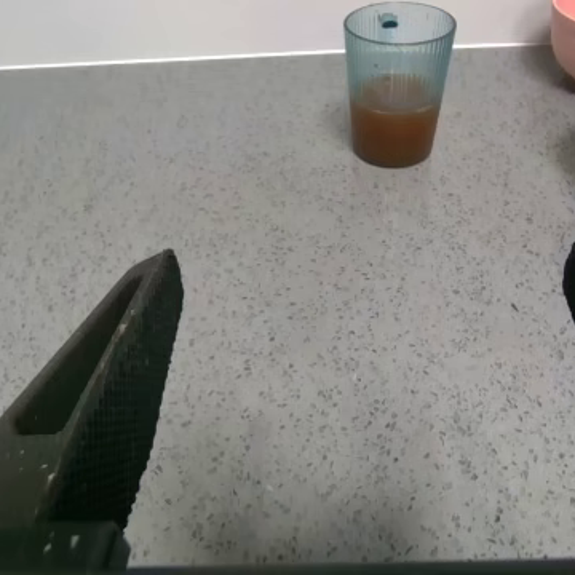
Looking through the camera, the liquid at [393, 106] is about 39.5 cm away.
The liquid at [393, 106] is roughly 6.9 cm across.
